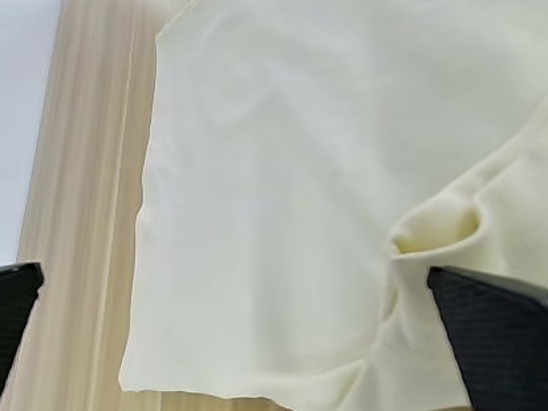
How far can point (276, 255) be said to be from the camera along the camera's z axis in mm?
194

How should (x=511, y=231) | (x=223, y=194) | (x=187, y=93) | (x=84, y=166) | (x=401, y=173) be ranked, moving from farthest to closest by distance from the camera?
(x=84, y=166) → (x=187, y=93) → (x=223, y=194) → (x=401, y=173) → (x=511, y=231)

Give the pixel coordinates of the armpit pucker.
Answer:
(435,235)

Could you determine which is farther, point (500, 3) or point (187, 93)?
point (187, 93)

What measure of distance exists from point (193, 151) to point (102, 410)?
0.211 m

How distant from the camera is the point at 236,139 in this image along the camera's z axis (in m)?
0.242

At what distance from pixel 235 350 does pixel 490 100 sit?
14.9cm

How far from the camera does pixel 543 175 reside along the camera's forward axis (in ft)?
0.404

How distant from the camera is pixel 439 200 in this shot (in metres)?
0.117

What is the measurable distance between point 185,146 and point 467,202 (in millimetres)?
213

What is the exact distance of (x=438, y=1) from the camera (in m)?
0.164

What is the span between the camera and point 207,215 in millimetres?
246

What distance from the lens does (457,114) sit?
0.149m

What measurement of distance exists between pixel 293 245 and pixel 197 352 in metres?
0.089

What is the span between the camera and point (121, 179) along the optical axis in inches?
14.57

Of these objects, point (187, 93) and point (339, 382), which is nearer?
point (339, 382)

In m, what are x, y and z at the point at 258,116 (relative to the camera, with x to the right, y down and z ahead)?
(-0.010, -0.051, 0.233)

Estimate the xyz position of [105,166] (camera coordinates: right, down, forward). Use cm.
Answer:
(-17.9, -4.2, 41.2)
